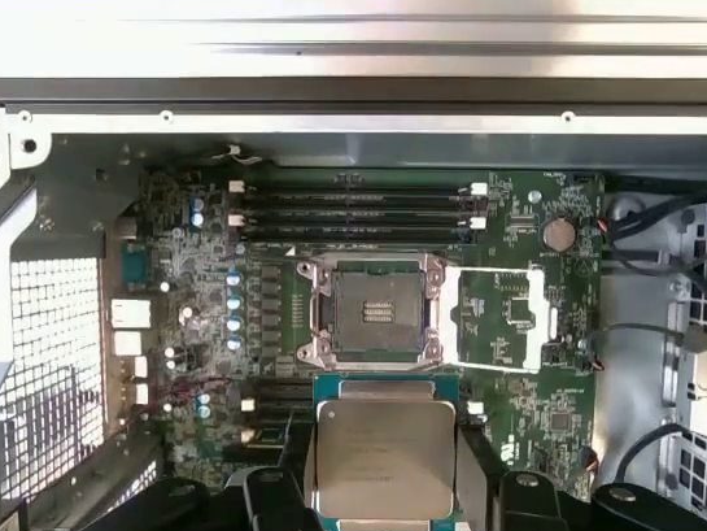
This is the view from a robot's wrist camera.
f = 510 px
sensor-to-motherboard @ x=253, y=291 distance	0.331 metres
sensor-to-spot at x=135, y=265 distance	0.324 metres
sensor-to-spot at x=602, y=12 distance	0.179 metres
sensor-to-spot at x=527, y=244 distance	0.330 metres
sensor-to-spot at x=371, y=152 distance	0.289 metres
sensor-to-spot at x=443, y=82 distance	0.179 metres
